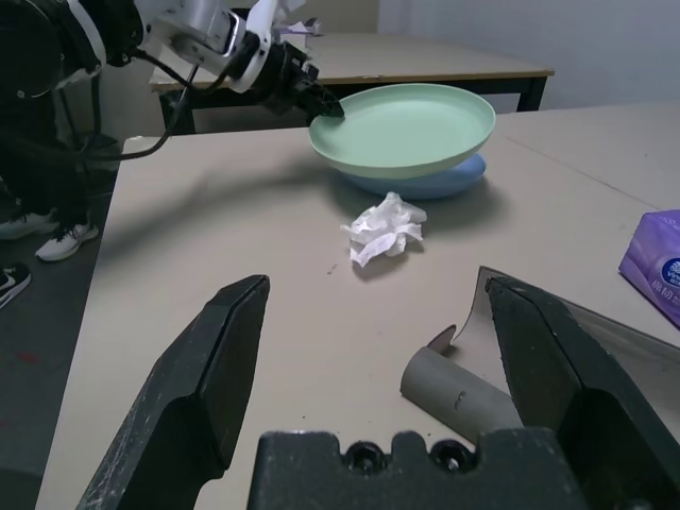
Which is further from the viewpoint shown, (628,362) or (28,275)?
(28,275)

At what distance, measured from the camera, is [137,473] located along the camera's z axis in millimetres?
65

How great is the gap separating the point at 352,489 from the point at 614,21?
192.7 cm

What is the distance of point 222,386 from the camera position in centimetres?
8.8

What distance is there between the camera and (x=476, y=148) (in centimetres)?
39.9

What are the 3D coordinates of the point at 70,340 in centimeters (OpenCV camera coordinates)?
(-77.5, 26.1, 121.7)

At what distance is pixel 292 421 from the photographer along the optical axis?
0.221 m

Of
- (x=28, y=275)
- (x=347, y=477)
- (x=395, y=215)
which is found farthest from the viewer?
(x=28, y=275)

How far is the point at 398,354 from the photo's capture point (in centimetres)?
26.7

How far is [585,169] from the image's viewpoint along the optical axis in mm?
576

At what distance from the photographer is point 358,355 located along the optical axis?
0.870 feet

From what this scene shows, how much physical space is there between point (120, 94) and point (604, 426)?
250.4 centimetres

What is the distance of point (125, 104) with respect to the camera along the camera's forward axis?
2.164 m

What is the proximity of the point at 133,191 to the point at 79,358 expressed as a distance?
0.802ft

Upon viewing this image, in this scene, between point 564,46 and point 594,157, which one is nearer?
point 594,157

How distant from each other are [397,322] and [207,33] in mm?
304

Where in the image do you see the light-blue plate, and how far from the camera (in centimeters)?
(441, 181), 44.3 centimeters

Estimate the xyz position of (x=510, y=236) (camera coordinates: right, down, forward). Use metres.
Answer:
(0.170, -0.015, 0.407)
